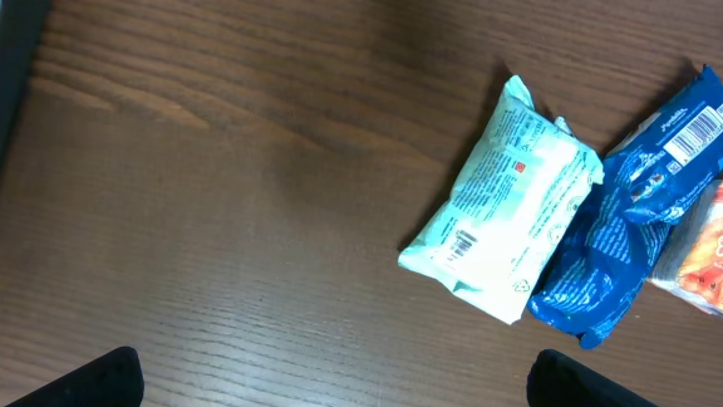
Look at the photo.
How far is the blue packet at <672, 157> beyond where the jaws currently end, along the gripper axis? ~7 in
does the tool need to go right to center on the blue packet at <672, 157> yes
